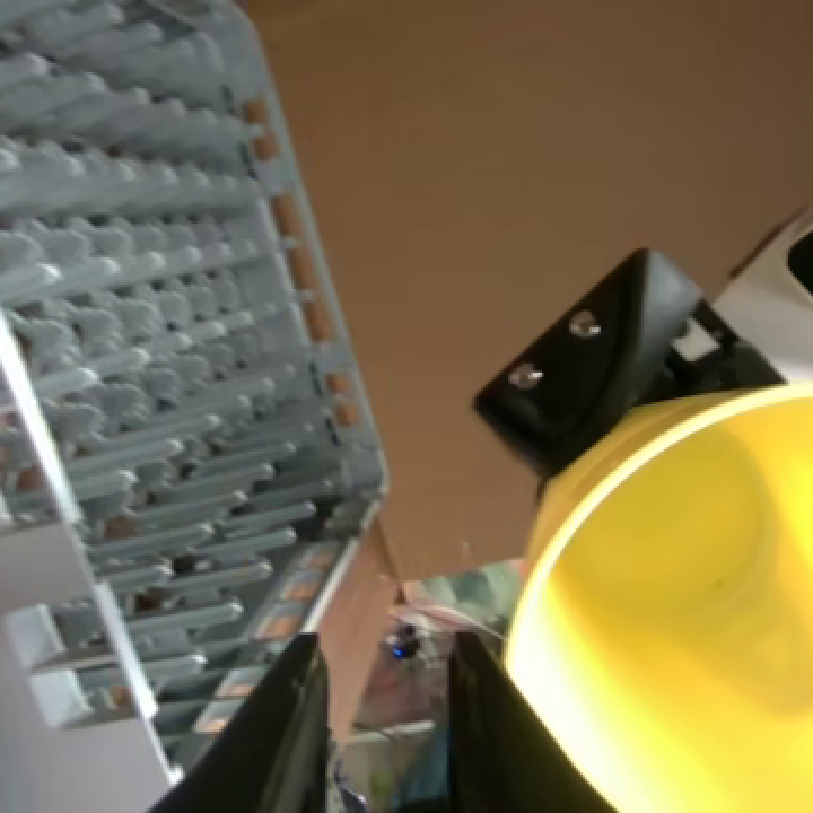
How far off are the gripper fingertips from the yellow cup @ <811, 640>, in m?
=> 0.099 m.
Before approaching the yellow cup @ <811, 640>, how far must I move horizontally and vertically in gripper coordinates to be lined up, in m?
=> 0.085 m to the right, 0.033 m down.
